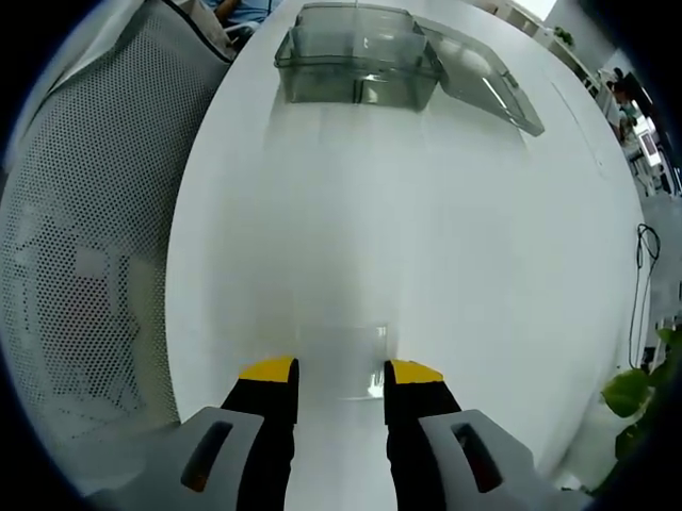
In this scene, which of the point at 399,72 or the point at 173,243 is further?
the point at 173,243

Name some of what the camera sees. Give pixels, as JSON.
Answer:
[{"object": "clear divider", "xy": [341, 345]}]

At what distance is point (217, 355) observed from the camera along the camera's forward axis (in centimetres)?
11.9

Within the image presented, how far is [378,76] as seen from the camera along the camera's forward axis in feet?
0.36

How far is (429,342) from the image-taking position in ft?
0.40

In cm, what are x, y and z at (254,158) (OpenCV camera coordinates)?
(-6.1, -7.2, 13.8)

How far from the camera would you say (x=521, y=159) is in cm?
14.4

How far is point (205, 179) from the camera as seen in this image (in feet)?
0.44

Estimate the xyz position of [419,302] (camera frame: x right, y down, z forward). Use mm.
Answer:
(46, 25, 126)

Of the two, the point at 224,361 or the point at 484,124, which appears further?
the point at 484,124

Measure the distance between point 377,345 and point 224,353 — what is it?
0.10m

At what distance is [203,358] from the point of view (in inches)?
4.66

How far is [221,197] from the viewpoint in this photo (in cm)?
13.3

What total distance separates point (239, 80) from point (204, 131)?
71 mm

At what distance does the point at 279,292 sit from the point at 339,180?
0.254 ft

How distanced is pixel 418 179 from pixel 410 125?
0.05 metres

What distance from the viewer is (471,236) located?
13.2cm
